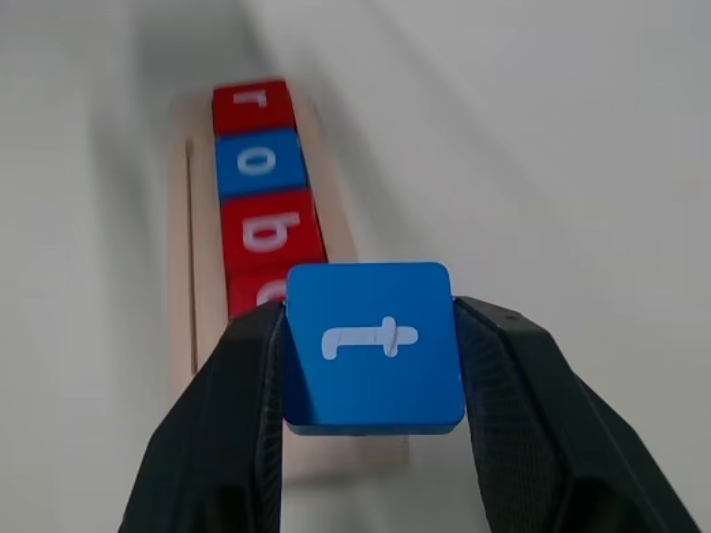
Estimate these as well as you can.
The red letter block seen at [269, 229] lies at roughly 17.8 cm from the camera.
The breadth of the red letter block seen at [269, 229] is about 3.1 cm.
